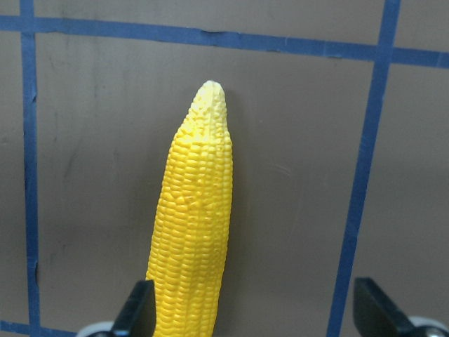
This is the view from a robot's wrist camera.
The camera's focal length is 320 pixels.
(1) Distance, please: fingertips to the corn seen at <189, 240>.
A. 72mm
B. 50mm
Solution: B
